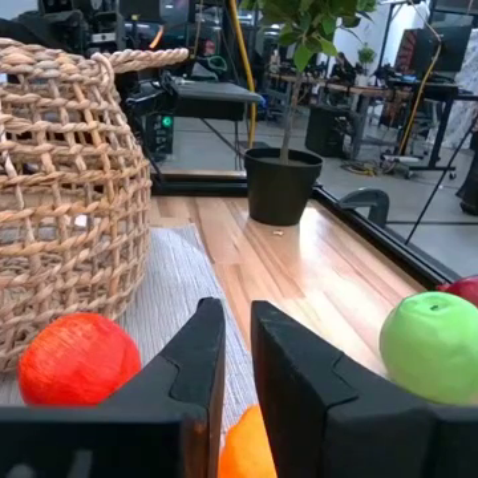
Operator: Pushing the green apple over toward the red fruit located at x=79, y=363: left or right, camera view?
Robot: Left.
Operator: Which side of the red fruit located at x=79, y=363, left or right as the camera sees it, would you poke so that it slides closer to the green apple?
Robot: Left.
